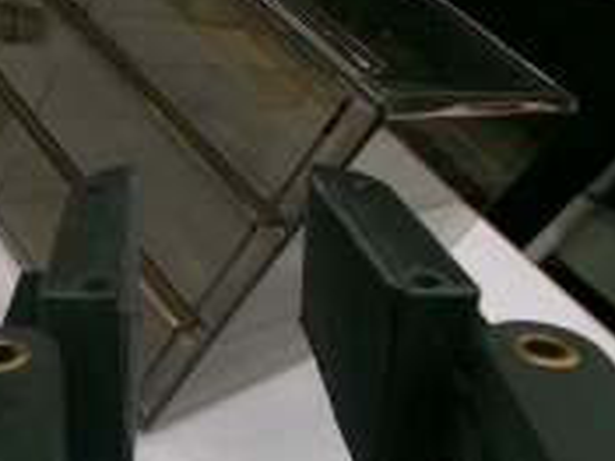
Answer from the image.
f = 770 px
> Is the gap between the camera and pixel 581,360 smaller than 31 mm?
No.
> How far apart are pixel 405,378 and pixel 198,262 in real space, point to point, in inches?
4 in.
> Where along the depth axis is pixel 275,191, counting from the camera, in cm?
16 cm.
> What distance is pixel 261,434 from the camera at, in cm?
22 cm.
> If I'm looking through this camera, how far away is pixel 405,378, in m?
0.08 m.
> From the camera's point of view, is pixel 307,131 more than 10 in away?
No.
